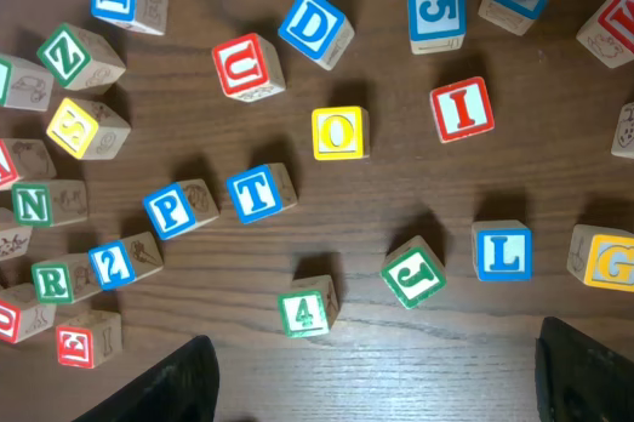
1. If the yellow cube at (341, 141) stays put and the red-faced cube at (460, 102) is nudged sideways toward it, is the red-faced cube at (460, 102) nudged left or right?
left
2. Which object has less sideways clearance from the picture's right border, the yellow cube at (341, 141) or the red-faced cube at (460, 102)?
the red-faced cube
